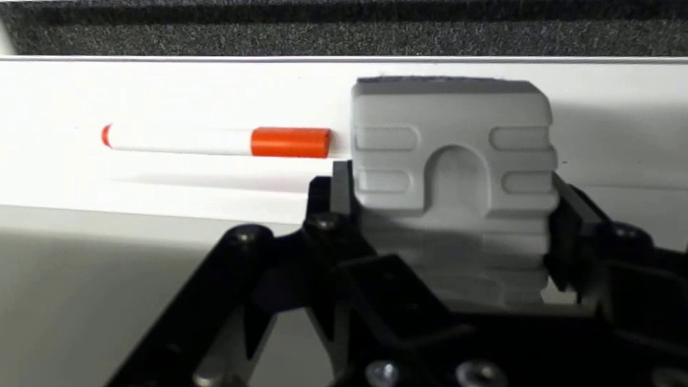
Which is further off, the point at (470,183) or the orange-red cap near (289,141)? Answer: Probably the orange-red cap near (289,141).
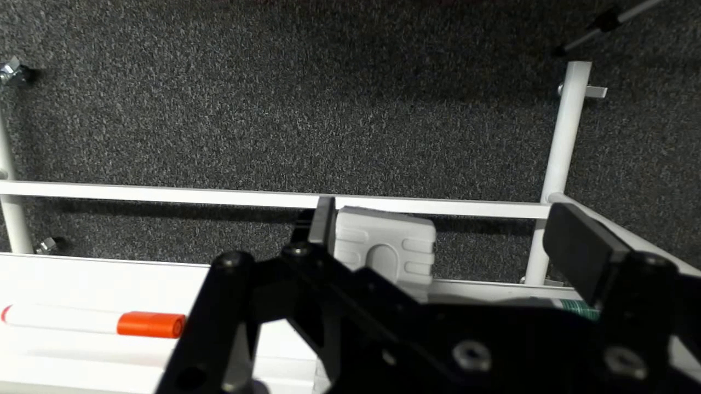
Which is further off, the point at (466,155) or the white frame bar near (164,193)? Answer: Probably the point at (466,155).
